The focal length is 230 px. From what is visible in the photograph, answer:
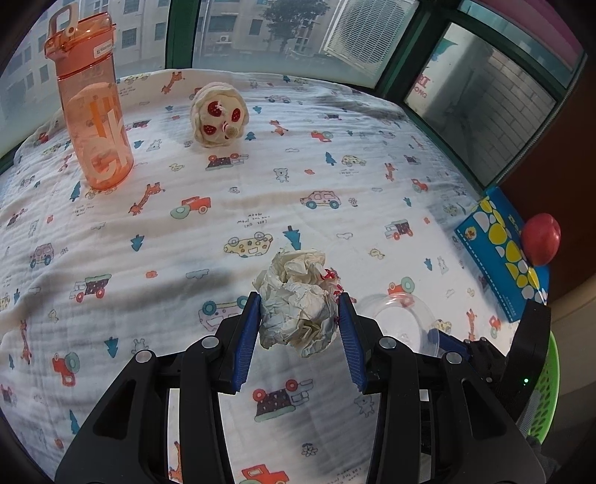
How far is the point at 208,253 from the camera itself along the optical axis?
0.210 meters

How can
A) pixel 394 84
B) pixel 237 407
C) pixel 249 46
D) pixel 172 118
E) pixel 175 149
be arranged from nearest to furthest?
pixel 237 407 → pixel 175 149 → pixel 172 118 → pixel 249 46 → pixel 394 84

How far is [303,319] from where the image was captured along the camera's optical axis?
0.359 feet

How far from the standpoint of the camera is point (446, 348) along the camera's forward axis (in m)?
0.197

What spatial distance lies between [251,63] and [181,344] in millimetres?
541

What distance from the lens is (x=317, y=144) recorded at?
35.4cm

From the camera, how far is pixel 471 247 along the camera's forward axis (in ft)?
1.051

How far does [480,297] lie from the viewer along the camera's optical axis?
0.279 meters

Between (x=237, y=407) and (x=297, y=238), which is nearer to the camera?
(x=237, y=407)

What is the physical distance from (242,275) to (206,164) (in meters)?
0.158

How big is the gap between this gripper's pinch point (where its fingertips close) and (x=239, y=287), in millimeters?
91

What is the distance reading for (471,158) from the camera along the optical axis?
0.864m

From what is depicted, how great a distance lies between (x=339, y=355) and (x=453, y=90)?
1.050 metres

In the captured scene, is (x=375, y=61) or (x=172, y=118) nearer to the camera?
(x=172, y=118)

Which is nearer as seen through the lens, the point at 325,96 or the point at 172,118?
the point at 172,118

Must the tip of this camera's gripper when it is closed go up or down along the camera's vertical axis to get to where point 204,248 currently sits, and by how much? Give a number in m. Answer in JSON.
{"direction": "up", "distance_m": 0.027}

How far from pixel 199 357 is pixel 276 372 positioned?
0.127 metres

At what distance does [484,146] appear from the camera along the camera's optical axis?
77.8 cm

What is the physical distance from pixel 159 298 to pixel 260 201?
153 millimetres

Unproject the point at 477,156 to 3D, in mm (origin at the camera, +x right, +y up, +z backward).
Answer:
(879, 419, -826)

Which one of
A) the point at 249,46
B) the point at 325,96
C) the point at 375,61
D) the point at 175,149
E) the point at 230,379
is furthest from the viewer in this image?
the point at 375,61

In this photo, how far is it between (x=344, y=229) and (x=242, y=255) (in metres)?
0.125

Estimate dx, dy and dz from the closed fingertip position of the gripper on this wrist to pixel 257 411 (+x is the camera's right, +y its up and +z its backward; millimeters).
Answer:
(-35, -106, -17)

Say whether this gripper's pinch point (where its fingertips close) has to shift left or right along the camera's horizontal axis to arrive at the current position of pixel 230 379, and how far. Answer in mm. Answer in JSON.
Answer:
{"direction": "left", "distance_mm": 22}

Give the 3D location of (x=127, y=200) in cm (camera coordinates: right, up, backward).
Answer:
(-20.2, 4.7, -21.1)

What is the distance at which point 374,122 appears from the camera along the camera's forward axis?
0.479 meters

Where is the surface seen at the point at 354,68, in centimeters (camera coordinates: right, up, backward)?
(15.9, 50.2, -51.8)
